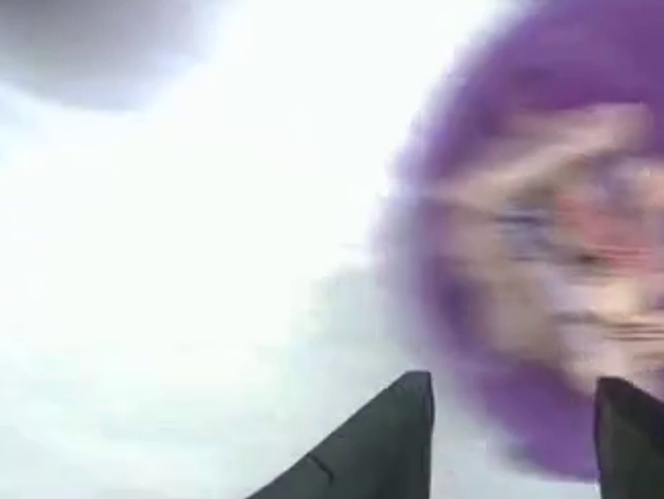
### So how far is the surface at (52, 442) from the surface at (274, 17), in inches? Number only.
8.1

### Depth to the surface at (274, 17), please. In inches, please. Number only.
11.7

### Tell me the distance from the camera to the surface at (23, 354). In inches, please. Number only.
12.0

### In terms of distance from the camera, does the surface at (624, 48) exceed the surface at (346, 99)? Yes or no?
No

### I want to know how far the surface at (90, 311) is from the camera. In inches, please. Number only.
11.9

